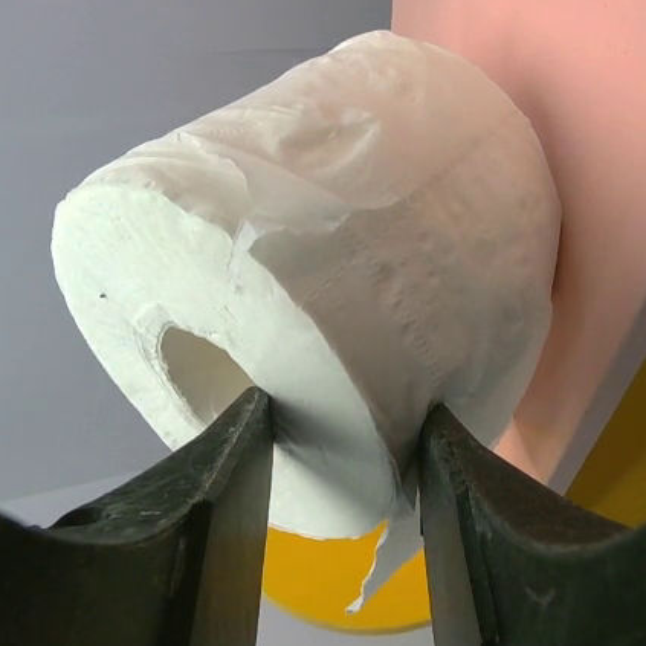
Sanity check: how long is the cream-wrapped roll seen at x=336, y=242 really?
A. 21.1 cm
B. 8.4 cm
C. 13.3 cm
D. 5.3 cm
C.
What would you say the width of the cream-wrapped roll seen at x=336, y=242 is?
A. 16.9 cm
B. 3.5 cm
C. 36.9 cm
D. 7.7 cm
D.
